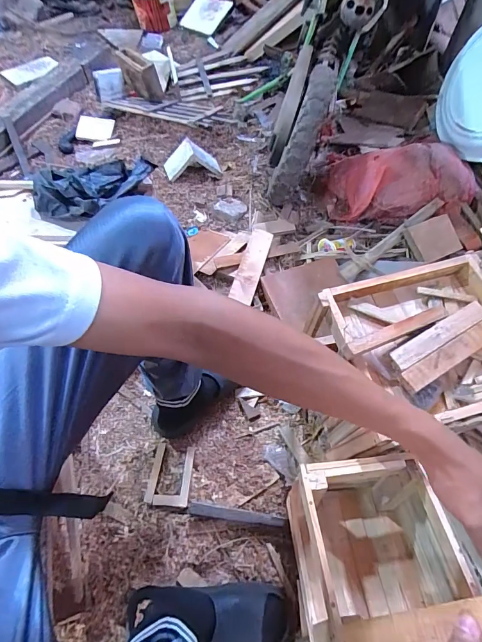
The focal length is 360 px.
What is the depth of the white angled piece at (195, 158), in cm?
116.5
